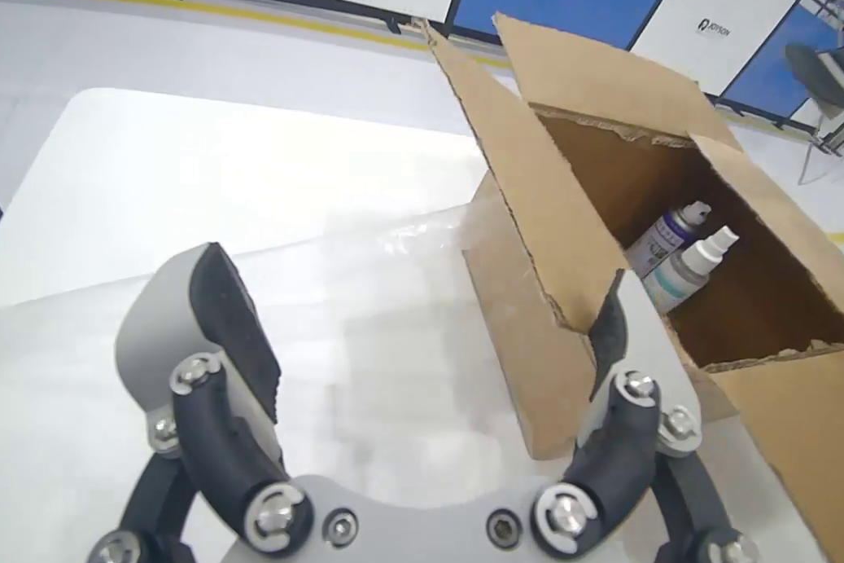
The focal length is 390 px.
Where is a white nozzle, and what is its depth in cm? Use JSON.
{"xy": [701, 255], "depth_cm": 33.1}
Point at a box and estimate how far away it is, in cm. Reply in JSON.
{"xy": [789, 339], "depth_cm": 34.8}
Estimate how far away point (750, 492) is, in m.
0.334
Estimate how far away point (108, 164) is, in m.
0.355
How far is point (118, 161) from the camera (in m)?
0.359
